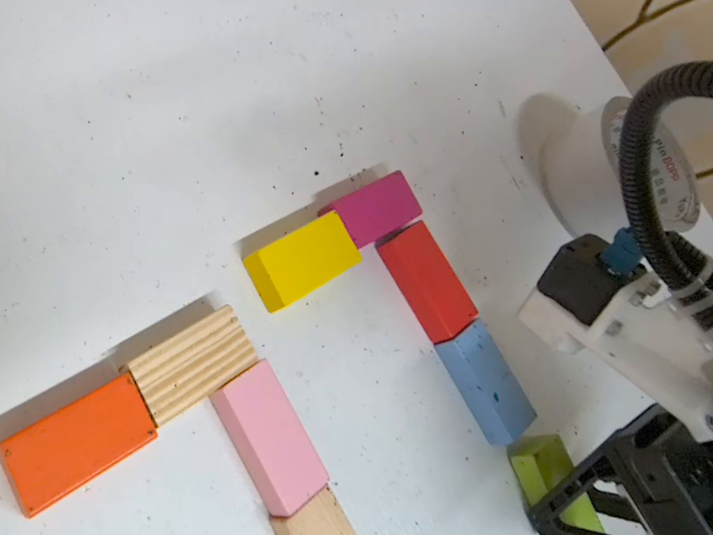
From where the picture was taken, the point at (131, 258) is about 27.0 centimetres away.
From the lens, the point at (302, 302) is about 32.7 centimetres away.
Between the point at (402, 125) and the point at (227, 320), the one more in the foreground is the point at (227, 320).
Measured from the camera, the point at (114, 78) is 29.4 centimetres away.
Measured in 3D, the distance from the point at (344, 442) to the point at (402, 125) is 20.2 centimetres.
